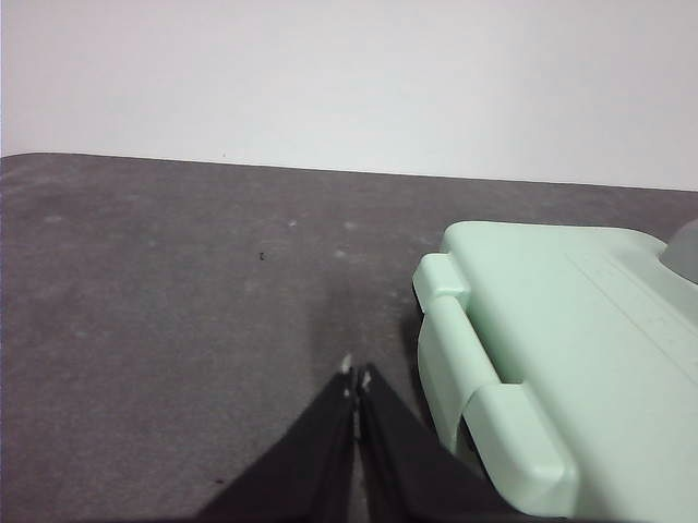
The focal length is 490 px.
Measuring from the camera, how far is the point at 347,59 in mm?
640

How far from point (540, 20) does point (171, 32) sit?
46.2 cm

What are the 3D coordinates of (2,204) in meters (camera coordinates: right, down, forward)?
(-0.361, -0.059, 0.507)

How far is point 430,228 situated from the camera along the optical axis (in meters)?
0.564

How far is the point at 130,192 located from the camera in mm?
568

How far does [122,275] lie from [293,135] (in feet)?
1.144

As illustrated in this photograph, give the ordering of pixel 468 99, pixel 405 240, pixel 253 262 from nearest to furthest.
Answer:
pixel 253 262
pixel 405 240
pixel 468 99

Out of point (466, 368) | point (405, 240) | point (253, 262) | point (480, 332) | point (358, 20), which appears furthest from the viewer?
point (358, 20)

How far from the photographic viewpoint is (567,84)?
0.688m

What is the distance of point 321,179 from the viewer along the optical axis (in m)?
0.683

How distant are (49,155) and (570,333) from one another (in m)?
0.675

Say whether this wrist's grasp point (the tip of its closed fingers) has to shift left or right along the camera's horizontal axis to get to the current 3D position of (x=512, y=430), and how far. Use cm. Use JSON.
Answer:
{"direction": "right", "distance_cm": 6.0}

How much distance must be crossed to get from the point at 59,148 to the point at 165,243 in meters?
0.312

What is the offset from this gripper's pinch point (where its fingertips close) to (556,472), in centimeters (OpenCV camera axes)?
(7.0, 4.6, 5.5)

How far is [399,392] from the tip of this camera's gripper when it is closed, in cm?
20.6

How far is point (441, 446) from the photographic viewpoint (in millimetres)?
83

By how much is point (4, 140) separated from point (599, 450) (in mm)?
747

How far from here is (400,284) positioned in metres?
0.443

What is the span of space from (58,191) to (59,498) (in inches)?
16.34

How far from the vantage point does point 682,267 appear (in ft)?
1.003

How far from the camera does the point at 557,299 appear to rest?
0.269m

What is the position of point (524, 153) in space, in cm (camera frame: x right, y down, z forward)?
(24.8, -16.2, 73.8)

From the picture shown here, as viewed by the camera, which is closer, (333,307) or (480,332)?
(480,332)

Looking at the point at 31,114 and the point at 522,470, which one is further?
the point at 31,114

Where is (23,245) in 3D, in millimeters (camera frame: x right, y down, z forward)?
(-293, -14, 436)

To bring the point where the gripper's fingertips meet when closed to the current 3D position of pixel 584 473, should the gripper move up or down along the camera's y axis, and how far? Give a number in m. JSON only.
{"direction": "down", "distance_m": 0.045}

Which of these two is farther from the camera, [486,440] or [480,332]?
[480,332]
